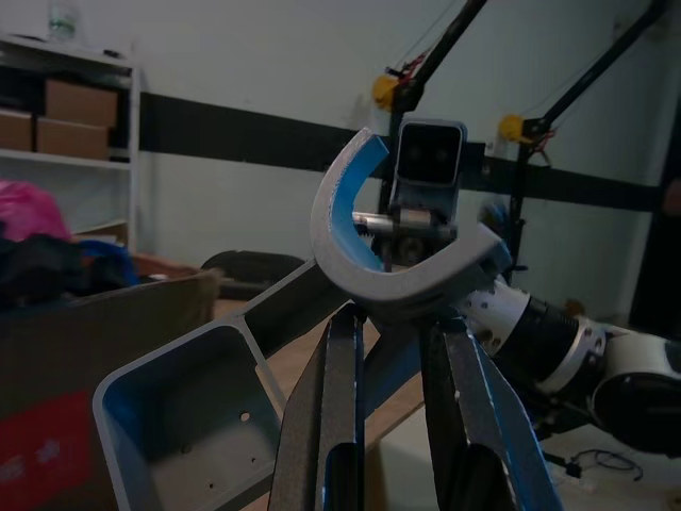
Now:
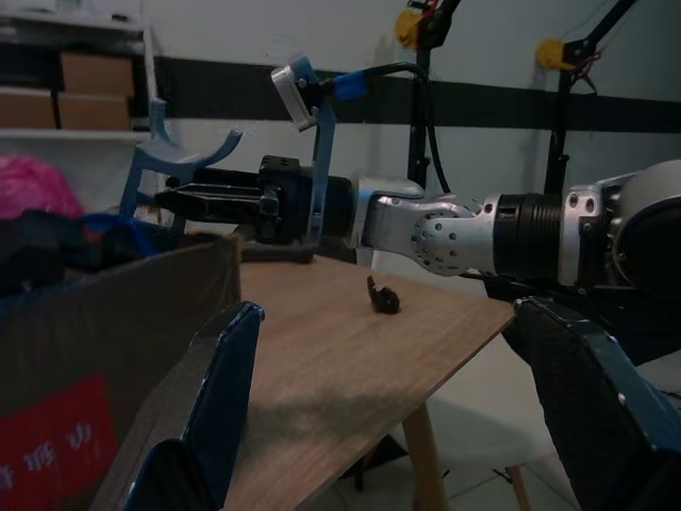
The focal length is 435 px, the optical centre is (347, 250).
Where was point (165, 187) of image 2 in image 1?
moved
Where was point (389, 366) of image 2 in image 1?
hidden
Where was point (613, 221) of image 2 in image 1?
moved
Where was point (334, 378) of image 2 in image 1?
hidden
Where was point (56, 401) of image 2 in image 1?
[35, 414]
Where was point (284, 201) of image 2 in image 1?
moved
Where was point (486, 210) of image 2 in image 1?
moved
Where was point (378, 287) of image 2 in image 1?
hidden
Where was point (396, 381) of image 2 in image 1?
hidden
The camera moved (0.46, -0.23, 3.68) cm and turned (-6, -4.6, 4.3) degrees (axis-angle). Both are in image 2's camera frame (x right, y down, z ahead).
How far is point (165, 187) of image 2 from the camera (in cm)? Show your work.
Same point in image 1: it moved, so can't triangulate
Depth ≈ 30.7 cm
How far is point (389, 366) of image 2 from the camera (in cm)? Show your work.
Same point in image 1: hidden, so can't triangulate
Depth ≈ 49.5 cm
